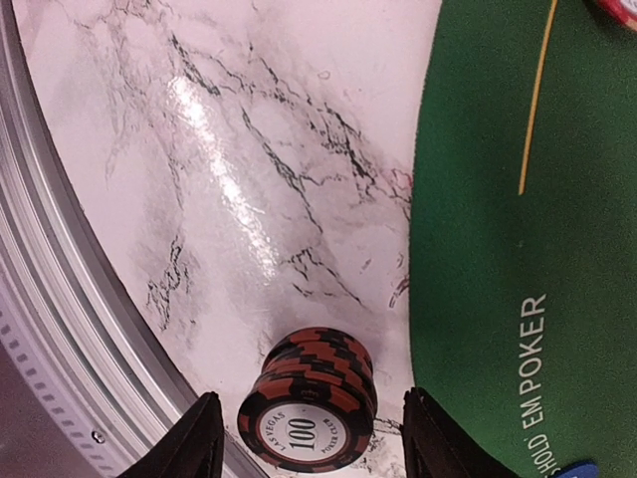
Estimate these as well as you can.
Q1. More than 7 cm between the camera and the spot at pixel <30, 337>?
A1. Yes

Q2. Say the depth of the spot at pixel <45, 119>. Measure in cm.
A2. About 12 cm from the camera.

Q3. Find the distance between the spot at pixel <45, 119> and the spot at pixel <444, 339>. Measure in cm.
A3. Just about 19 cm.

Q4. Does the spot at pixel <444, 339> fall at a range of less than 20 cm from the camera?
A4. Yes

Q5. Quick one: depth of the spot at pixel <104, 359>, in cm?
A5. It's roughly 14 cm from the lens.

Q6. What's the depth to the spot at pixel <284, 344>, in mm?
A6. Approximately 111 mm.

